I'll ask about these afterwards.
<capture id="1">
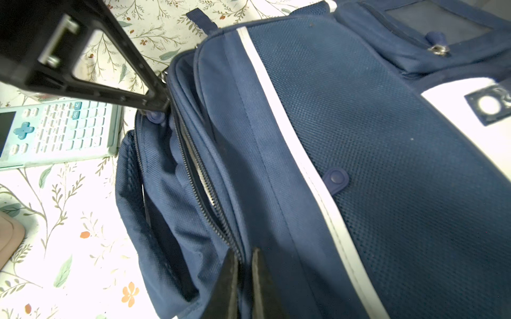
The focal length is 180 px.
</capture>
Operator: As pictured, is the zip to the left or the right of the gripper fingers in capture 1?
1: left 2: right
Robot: 2
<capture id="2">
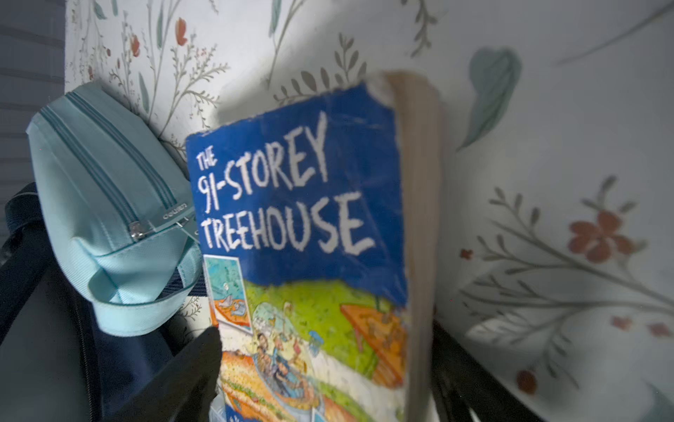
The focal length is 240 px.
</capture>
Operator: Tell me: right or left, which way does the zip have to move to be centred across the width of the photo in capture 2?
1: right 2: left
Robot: 1
